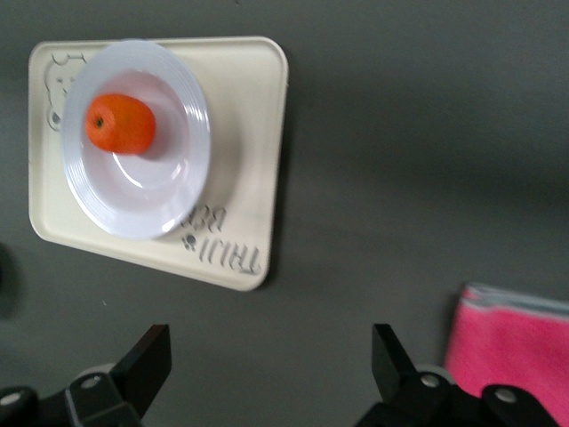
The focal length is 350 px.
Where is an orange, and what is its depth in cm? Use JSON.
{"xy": [120, 123], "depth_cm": 36.4}
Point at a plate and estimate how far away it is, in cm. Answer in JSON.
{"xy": [134, 213], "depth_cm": 41.7}
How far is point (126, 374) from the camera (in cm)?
11.4
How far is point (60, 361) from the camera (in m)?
0.521
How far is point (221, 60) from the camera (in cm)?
37.6
